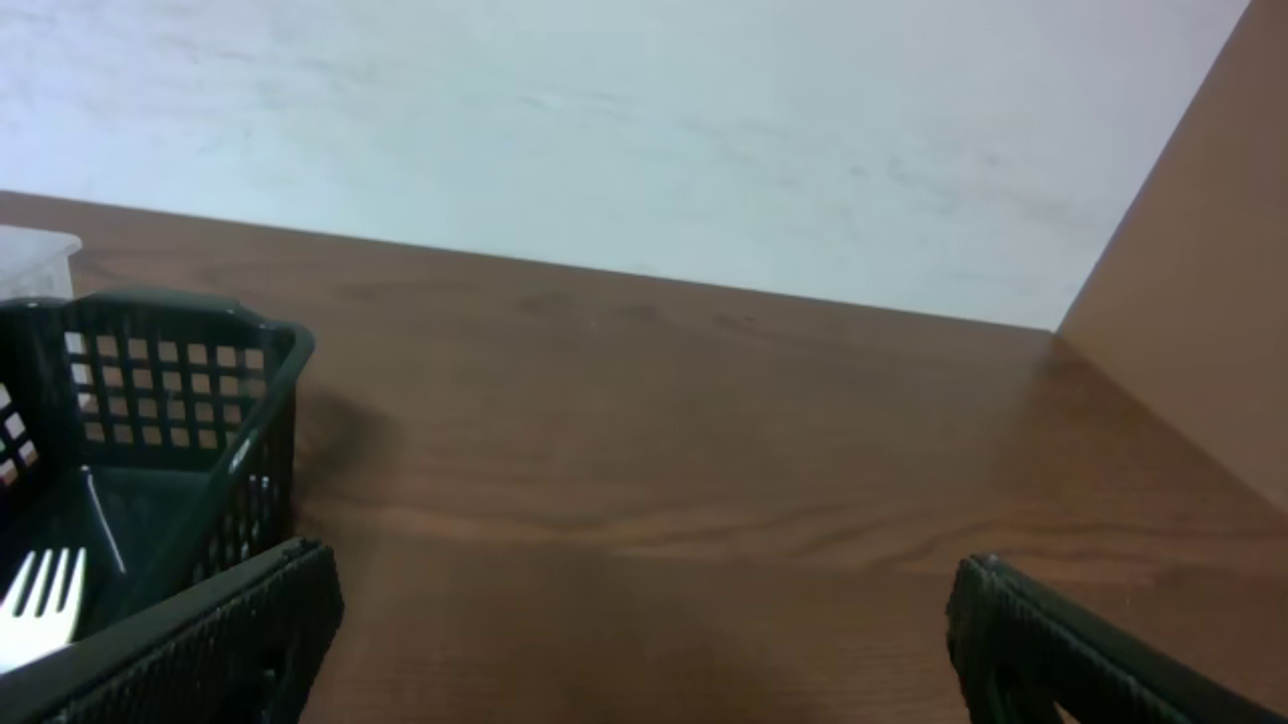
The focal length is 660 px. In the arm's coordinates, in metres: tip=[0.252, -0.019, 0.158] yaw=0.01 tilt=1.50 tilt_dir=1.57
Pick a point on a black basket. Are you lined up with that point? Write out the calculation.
Black basket: pixel (184, 405)
Spot straight below the gripper: below the image
Gap right in the image ≈ -0.205 m
Gap up in the image ≈ 0.192 m
Image right, in the arm's axes = (cos(yaw), sin(yaw)) = (cos(0.01), sin(0.01)) = (1.000, 0.010)
Image up, in the arm's axes = (-sin(yaw), cos(yaw)) = (-0.010, 1.000)
Move = gap right · image right + gap up · image up = -0.205 · (1.000, 0.010) + 0.192 · (-0.010, 1.000) = (-0.207, 0.190) m
Goal = tip + move = (0.252, -0.019) + (-0.207, 0.190) = (0.045, 0.171) m
Distance to move = √((-0.207)² + 0.190²) = 0.281 m
Lined up (within 0.02 m)? 0.281 ≥ 0.02, so no
